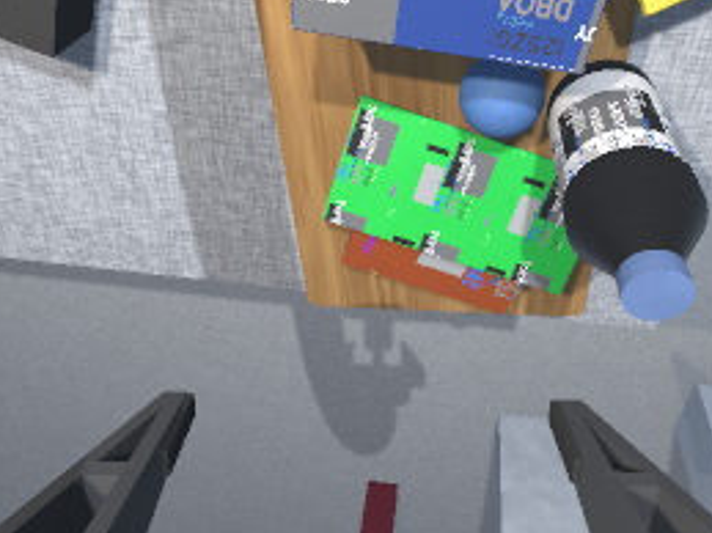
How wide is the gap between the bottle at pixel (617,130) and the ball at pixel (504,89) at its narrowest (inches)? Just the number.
0.3
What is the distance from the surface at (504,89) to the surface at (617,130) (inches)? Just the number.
2.7
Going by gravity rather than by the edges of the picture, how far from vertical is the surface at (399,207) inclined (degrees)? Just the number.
72
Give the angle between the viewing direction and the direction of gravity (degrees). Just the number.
42
